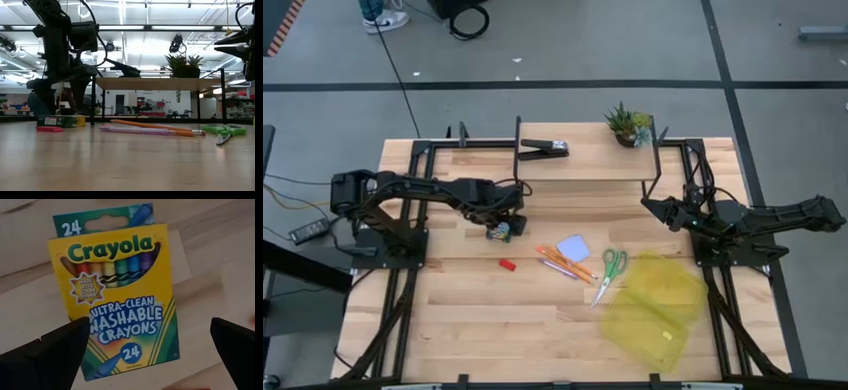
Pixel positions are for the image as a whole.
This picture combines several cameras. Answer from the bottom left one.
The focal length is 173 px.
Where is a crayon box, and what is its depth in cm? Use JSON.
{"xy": [117, 294], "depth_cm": 10.4}
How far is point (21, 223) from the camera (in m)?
0.11
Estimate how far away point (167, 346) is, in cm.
11.9
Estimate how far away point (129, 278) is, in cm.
10.2
